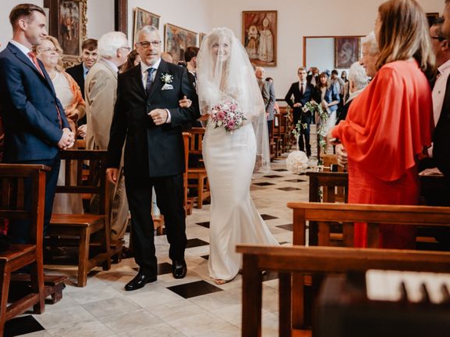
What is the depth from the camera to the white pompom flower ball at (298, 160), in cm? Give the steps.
Edges: (298, 150), (298, 173)
Physical size across the view ≈ 16.8 cm
Apparent size = 173 − 150 = 23 px
Focal length ≈ 550 px
Distance from the camera = focal length × physical size / apparent size = 550 × 16.8 / 23 = 401.7 cm
